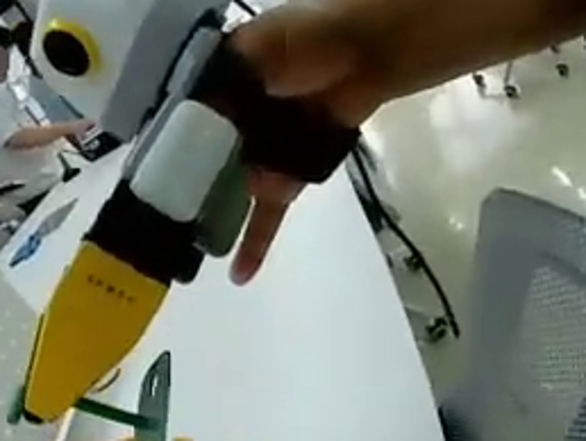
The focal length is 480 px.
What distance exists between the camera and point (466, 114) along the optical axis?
2403 mm

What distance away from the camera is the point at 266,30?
0.179 metres

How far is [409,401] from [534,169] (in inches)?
66.87

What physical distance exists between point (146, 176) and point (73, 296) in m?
0.038

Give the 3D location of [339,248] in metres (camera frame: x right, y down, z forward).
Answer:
(0.059, 0.035, 0.596)

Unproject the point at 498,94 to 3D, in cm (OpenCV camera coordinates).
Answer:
(115.7, -64.9, 238.8)

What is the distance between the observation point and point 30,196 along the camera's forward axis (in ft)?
6.200

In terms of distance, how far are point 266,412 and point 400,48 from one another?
33.9cm

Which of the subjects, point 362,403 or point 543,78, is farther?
point 543,78

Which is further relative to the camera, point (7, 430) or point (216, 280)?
point (216, 280)

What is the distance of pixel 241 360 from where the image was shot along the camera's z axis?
0.503 meters

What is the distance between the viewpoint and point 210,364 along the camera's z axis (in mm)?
517

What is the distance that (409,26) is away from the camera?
0.207 metres

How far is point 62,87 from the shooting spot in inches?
7.16

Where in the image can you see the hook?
[153, 398]

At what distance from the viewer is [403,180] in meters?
2.197

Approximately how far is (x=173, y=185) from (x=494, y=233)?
0.213m

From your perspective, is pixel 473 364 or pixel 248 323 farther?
pixel 248 323
